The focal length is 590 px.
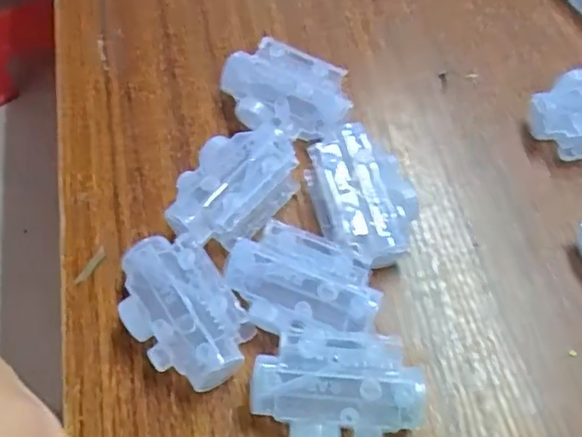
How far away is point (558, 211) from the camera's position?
29.9 centimetres

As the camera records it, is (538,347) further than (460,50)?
No

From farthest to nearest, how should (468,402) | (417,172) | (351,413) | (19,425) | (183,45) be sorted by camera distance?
(183,45) > (417,172) > (468,402) > (351,413) > (19,425)

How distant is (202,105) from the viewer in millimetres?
331

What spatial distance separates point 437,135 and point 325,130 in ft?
0.211

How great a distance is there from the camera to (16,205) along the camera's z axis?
1.053 metres

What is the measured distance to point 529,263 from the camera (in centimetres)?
28.8

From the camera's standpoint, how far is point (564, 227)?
11.63 inches

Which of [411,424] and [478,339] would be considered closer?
[411,424]

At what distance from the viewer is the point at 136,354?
267 millimetres

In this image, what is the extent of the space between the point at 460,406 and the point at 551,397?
40 mm

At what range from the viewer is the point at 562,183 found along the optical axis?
30.9 centimetres

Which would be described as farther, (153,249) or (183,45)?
(183,45)

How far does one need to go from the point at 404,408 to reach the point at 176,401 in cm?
9.9

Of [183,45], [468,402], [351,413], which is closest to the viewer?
[351,413]

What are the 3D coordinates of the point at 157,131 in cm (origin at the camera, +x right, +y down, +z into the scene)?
(-7.4, -4.8, 32.3)

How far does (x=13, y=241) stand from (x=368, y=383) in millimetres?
979

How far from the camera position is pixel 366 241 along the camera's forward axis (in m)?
0.266

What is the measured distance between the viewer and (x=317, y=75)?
1.001ft

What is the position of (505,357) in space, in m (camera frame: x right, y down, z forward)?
(0.097, 0.063, 0.268)

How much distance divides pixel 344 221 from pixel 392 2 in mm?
169

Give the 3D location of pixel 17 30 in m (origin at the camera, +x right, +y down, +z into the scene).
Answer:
(-0.482, -0.332, 1.031)

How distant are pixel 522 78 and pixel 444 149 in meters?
0.072
